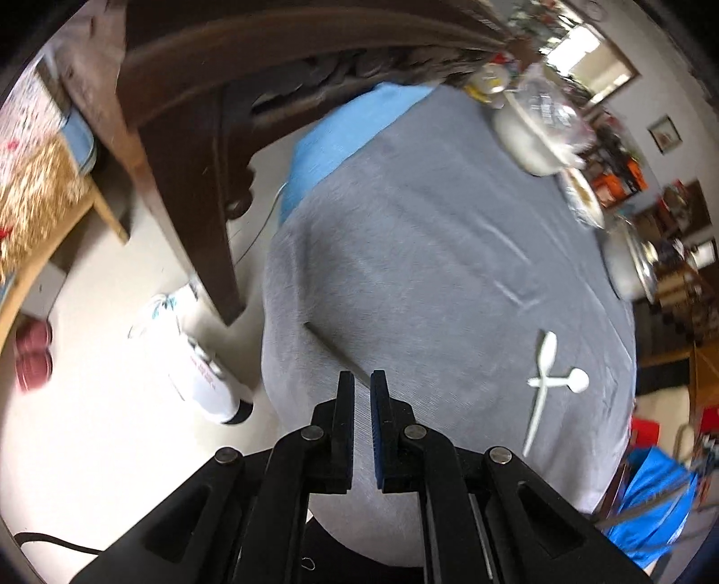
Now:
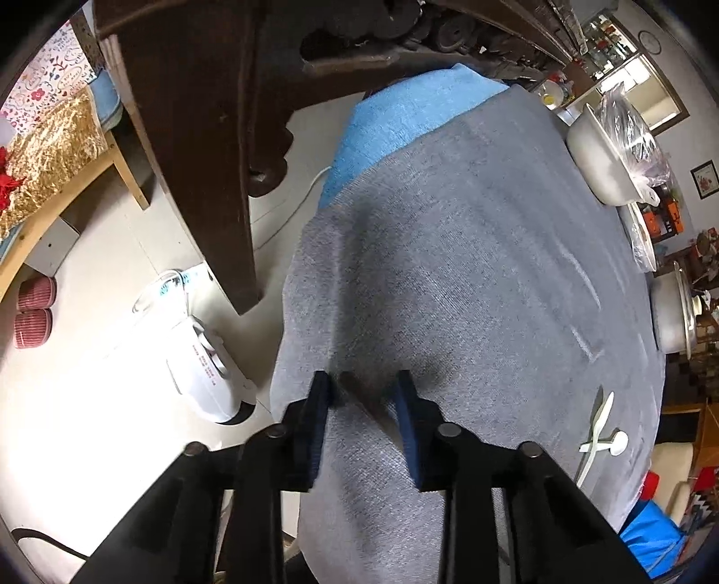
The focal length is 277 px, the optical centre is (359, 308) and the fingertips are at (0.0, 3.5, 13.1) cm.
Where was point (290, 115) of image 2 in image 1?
[250, 157]
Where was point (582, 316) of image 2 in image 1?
[507, 272]
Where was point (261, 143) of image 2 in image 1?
[232, 181]
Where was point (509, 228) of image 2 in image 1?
[425, 213]
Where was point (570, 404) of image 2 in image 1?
[504, 342]
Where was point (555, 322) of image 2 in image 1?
[476, 279]
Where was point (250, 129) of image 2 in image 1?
[224, 173]
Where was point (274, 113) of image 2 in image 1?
[239, 160]
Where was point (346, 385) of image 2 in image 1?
[309, 329]
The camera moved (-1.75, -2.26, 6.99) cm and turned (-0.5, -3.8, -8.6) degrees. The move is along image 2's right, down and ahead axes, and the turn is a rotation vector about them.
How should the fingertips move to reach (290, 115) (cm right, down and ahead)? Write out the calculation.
Same point in image 1: (250, 157)
Lens distortion: too large to triangulate
Depth by eye: about 15.8 cm
Right of the camera: about -4.9 cm
Down from the camera: about -13.9 cm
Offset = (right, down, depth) - fingertips = (-4.9, -13.9, 15.8) - (0.0, 3.5, 13.1) = (-4.9, -17.4, 2.7) cm
Would closing now pinch that exact spot? no
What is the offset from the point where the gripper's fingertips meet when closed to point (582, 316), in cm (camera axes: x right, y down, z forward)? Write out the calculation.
Same point in image 1: (507, 272)
Lens distortion: too large to triangulate
Depth by eye: about 19.3 cm
Right of the camera: about 20.6 cm
Down from the camera: about 0.7 cm
Offset = (right, down, depth) - fingertips = (20.6, 0.7, 19.3) - (0.0, 3.5, 13.1) = (20.6, -2.8, 6.2) cm
Would closing now pinch that exact spot? no
